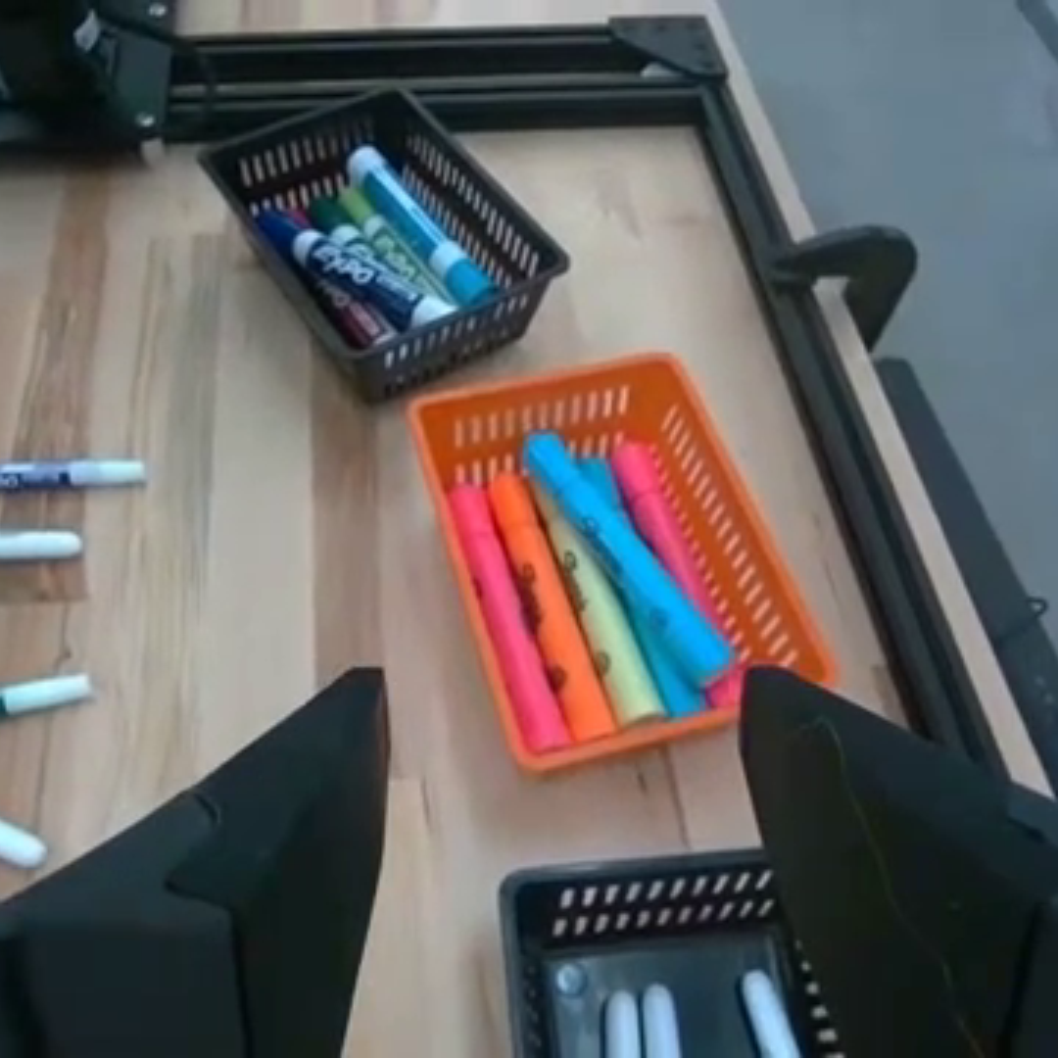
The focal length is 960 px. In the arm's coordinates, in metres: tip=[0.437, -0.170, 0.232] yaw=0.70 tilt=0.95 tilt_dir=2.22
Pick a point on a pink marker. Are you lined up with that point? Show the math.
Pink marker: pixel (539, 703)
Spot straight below the gripper: (448, 997)
Error right in the picture ~ 0.029 m
Error up in the picture ~ 0.093 m
Picture right, in the arm's axes = (cos(yaw), sin(yaw)) = (cos(0.70), sin(0.70)) = (0.765, 0.644)
Picture up, in the arm's axes = (-sin(yaw), cos(yaw)) = (-0.644, 0.765)
Move = error right * picture right + error up * picture up = 0.029 * (0.765, 0.644) + 0.093 * (-0.644, 0.765) = (-0.038, 0.090) m
Target = tip + move = (0.437, -0.170) + (-0.038, 0.090) = (0.399, -0.080) m
Distance to move = sqrt((-0.038)**2 + 0.090**2) = 0.098 m
Lined up (within 0.02 m)? 0.098 >= 0.02, so no
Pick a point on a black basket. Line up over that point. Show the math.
Black basket: pixel (277, 166)
Spot straight below the gripper: (448, 997)
Error right in the picture ~ -0.095 m
Error up in the picture ~ 0.368 m
Picture right, in the arm's axes = (cos(yaw), sin(yaw)) = (cos(0.70), sin(0.70)) = (0.765, 0.644)
Picture up, in the arm's axes = (-sin(yaw), cos(yaw)) = (-0.644, 0.765)
Move = error right * picture right + error up * picture up = -0.095 * (0.765, 0.644) + 0.368 * (-0.644, 0.765) = (-0.310, 0.220) m
Target = tip + move = (0.437, -0.170) + (-0.310, 0.220) = (0.127, 0.050) m
Distance to move = sqrt((-0.310)**2 + 0.220**2) = 0.380 m
Lined up before moving (within 0.02 m)? 0.380 >= 0.02, so no
